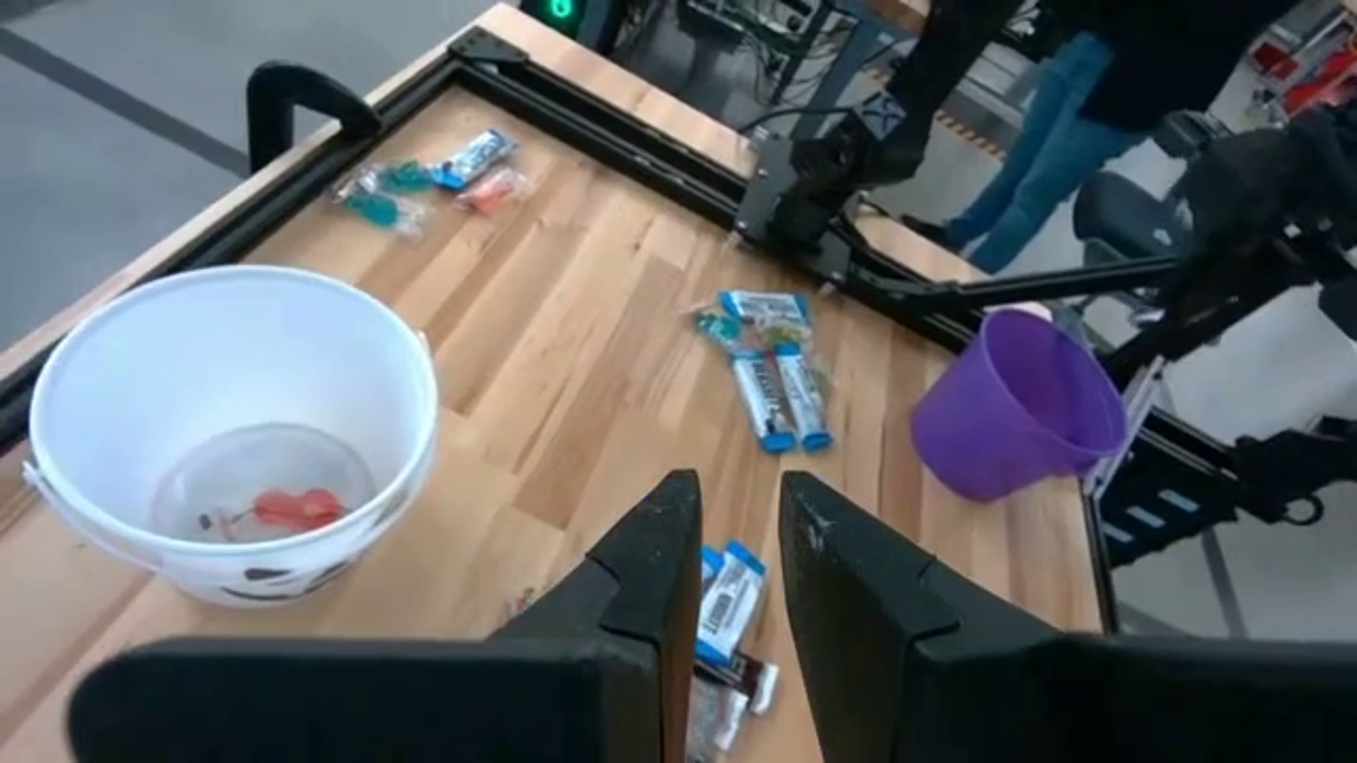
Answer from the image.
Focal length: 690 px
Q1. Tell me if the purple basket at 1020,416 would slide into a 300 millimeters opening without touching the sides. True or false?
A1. True

